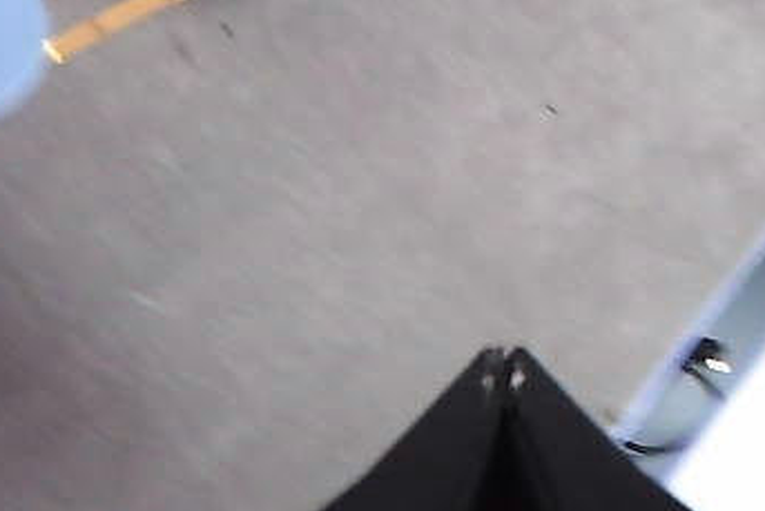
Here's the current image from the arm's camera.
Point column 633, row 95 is 0.0 centimetres above the table.
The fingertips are 27.4 centimetres off the table.
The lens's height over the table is 39.3 centimetres.
